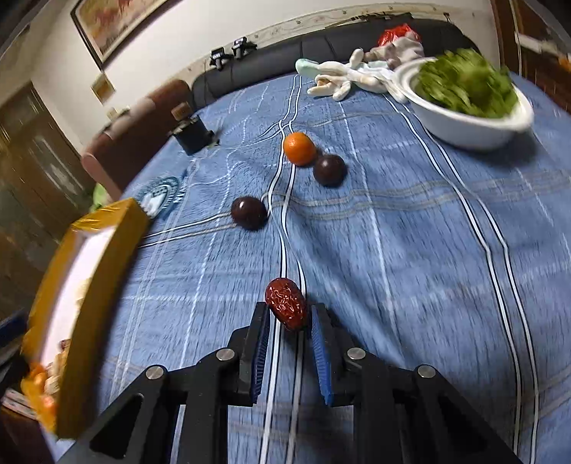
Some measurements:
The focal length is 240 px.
The straight-line distance between the red date at (286, 308) and the blue tablecloth at (416, 254) is 8.0 centimeters.
Seen from the camera, the blue tablecloth at (416, 254) lies at a depth of 12.1 centimeters.
In camera coordinates, the red date at (286, 308) has a depth of 11.0 centimeters.
Straight-line distance, the spot at (202, 241) to the spot at (285, 250): 8.6 centimeters.
In the real scene, the spot at (302, 181) and the spot at (142, 228) are separated by 20.8 centimeters, point to point.
Of the spot at (285, 250) and the spot at (142, 228), the shallower in depth is the spot at (285, 250).
Along the optical axis, the spot at (302, 181) is offset behind the spot at (338, 304) by 8.5 centimeters.
Measured point to point, the spot at (461, 107) and the spot at (286, 91) are 36.0 centimeters apart.
